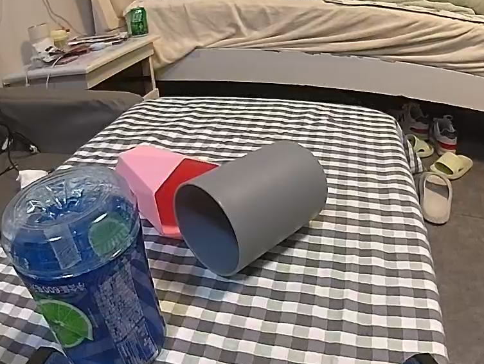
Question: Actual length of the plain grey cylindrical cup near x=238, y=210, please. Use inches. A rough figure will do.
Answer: 5 in.

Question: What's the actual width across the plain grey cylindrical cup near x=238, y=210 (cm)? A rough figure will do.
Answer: 7 cm.

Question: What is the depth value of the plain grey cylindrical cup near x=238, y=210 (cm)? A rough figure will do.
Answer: 25 cm.

